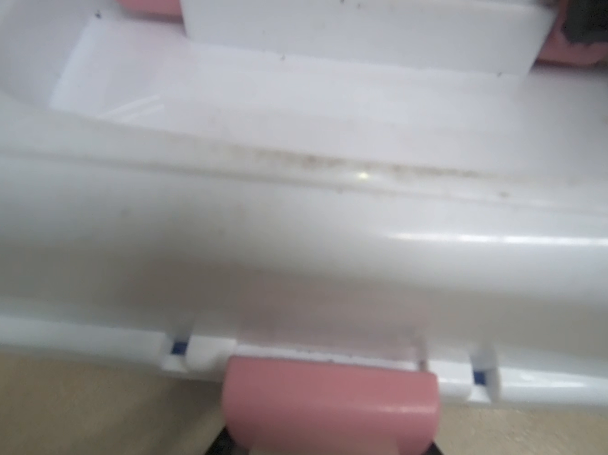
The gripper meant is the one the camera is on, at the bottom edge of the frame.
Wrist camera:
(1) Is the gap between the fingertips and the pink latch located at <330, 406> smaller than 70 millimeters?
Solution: Yes.
